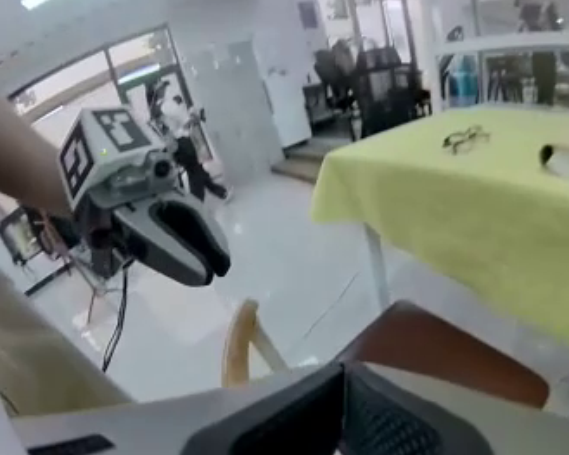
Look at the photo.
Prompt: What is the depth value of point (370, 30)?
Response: about 443 centimetres

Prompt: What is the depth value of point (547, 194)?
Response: about 22 centimetres

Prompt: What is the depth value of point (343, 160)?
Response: about 58 centimetres

